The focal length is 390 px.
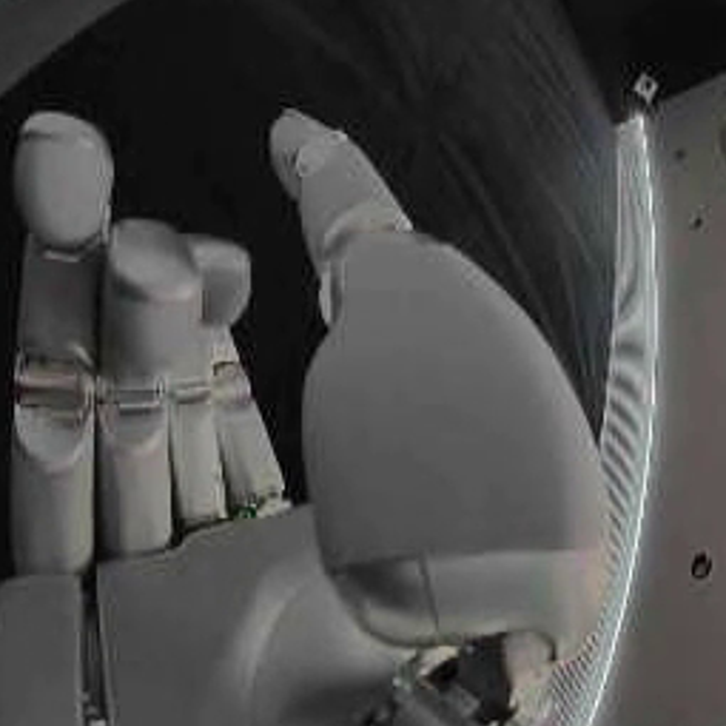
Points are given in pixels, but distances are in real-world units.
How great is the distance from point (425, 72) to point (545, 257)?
2.291 feet

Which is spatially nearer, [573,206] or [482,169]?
[482,169]

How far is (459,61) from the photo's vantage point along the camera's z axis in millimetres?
1101

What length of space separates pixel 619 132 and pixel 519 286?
1882 mm

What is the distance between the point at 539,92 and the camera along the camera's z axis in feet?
4.761

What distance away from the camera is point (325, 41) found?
0.779 metres

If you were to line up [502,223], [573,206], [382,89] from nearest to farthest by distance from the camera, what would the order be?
[382,89] < [502,223] < [573,206]

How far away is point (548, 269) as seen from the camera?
4.396 ft

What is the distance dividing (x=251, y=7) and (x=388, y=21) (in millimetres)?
438

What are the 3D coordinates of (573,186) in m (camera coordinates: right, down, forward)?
(0.995, -0.604, 1.569)

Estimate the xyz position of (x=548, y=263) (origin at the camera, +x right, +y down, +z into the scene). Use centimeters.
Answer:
(69.9, -27.4, 134.3)

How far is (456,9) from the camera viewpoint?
3.696 feet

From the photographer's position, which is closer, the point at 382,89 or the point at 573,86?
the point at 382,89

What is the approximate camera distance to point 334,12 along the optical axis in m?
0.797

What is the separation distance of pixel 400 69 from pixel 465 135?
27.7 cm

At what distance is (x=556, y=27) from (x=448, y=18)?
3.965 ft

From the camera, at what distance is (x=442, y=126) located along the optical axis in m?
1.017

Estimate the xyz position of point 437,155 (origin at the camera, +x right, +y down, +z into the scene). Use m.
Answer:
(0.218, -0.452, 0.994)

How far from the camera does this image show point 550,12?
1.724 meters

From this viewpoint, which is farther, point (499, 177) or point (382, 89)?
point (499, 177)

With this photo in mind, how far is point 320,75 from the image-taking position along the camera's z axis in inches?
30.16

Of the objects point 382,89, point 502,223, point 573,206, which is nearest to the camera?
point 382,89

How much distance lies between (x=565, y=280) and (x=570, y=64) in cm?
121.2
